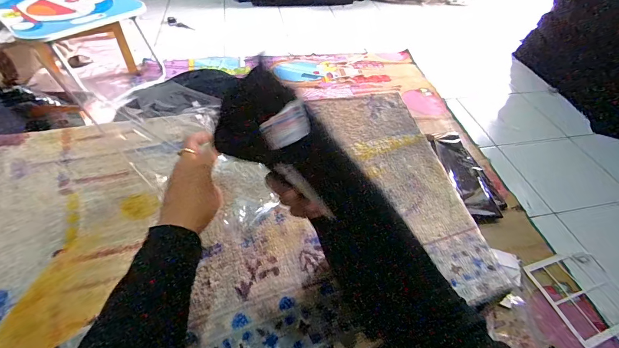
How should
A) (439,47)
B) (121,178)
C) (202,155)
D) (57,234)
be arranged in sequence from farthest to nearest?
(439,47) → (121,178) → (57,234) → (202,155)

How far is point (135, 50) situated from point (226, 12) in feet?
1.824

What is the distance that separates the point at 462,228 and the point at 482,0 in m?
1.905

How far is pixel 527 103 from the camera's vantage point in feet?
4.945

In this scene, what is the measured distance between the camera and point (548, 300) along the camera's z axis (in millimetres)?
727

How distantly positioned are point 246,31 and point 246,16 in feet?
0.423

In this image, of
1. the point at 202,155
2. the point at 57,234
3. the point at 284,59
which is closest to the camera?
the point at 202,155

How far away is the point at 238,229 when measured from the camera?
0.482 m

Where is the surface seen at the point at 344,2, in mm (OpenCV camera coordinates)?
(228, -1085, 2094)

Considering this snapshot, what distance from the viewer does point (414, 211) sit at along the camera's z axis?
513 mm

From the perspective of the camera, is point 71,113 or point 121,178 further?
point 71,113

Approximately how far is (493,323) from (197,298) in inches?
24.28

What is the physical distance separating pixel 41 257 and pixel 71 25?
0.952m

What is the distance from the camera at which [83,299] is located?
16.69 inches

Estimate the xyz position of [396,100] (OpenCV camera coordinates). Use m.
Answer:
(0.175, -0.148, 0.653)

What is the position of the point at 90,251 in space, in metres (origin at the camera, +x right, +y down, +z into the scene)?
(-0.278, 0.100, 0.458)

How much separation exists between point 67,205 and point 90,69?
1143 mm

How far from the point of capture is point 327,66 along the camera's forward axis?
148.1 centimetres

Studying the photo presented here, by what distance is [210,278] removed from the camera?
44.2 centimetres

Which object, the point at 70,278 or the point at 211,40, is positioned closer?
the point at 70,278

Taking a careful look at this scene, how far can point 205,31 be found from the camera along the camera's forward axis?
67.94 inches

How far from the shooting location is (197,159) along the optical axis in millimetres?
419

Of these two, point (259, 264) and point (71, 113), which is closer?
point (259, 264)
